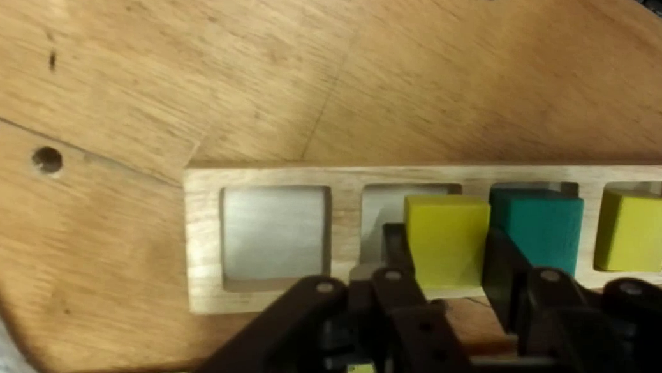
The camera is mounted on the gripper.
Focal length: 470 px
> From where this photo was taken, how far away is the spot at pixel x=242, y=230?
17.4 cm
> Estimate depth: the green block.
16.8 cm
